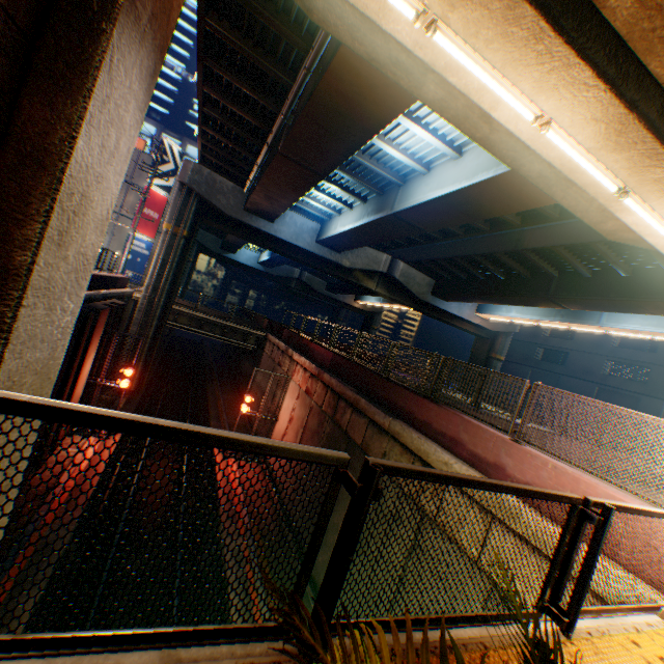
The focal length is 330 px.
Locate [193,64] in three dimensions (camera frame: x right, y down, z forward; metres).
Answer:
(-22.58, -43.55, 54.12)

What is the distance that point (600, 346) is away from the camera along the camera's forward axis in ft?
115

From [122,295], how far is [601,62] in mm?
21703

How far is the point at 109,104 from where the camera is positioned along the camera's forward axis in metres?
2.82

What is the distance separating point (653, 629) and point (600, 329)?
23622 mm

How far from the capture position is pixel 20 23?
213cm

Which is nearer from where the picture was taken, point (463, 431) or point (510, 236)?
point (463, 431)

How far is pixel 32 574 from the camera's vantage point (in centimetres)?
822

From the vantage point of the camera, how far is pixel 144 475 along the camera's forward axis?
1559 cm

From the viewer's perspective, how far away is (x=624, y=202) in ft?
21.9

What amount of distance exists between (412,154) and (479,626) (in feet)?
45.0

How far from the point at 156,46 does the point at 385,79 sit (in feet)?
19.1

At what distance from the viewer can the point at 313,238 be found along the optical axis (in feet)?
79.8

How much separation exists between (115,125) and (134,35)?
0.73 metres

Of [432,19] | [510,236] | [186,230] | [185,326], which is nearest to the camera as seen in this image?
[432,19]

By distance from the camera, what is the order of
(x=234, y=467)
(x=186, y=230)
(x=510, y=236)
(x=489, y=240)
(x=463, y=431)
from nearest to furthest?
(x=463, y=431) < (x=234, y=467) < (x=510, y=236) < (x=489, y=240) < (x=186, y=230)

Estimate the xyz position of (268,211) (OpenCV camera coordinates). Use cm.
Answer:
(-401, -761, 2089)

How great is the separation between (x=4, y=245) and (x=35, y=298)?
44 cm

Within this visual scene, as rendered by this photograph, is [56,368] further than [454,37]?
No

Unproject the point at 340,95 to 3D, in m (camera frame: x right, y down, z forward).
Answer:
(0.23, -6.09, 8.56)

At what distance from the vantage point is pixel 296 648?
6.79 ft

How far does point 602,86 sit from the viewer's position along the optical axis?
14.8ft

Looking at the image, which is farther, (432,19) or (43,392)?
(432,19)
